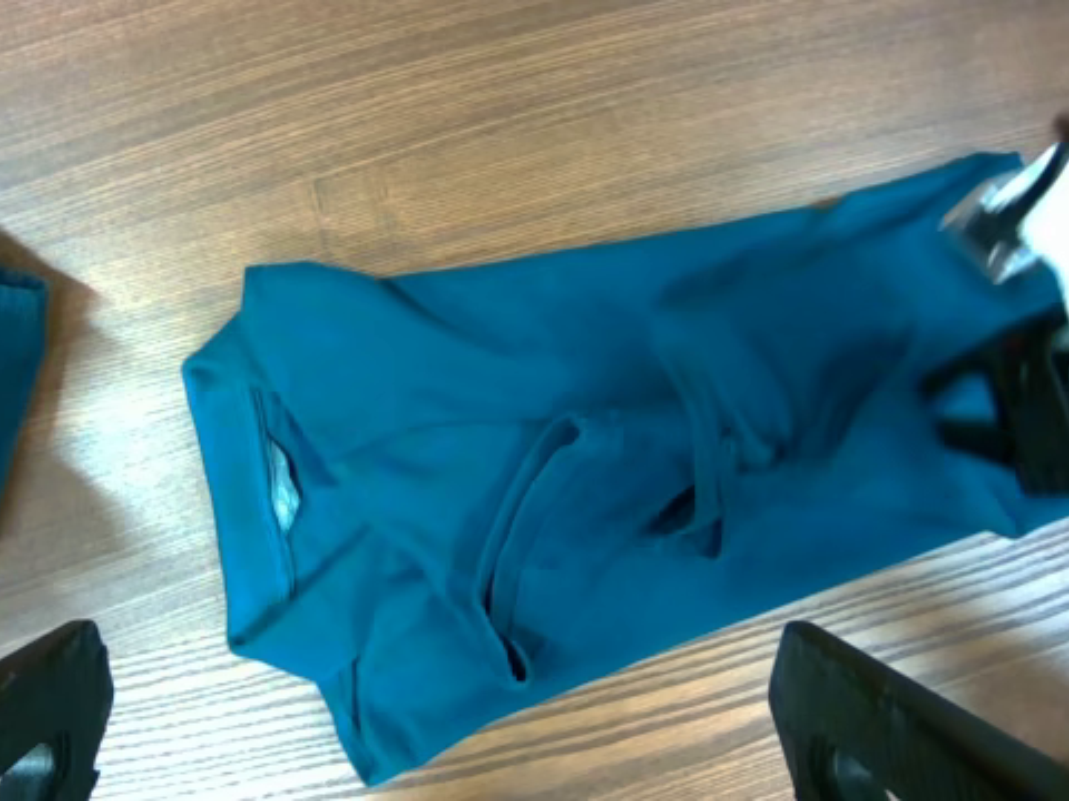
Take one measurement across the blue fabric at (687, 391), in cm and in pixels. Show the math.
Physical size ≈ 45.5 cm
Edges: (221, 559), (987, 283)
Size in the image = sqrt((987 - 221)^2 + (559 - 283)^2) = 814 px
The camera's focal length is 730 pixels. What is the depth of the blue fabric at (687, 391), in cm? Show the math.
Depth = focal length * physical size / size in the image = 730 * 45.5 / 814 = 40.8 cm
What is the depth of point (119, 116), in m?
0.376
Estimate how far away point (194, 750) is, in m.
0.385
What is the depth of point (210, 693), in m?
0.385
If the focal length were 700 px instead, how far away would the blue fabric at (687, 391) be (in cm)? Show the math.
Depth = focal length * physical size / size in the image = 700 * 45.5 / 814 = 39.1 cm
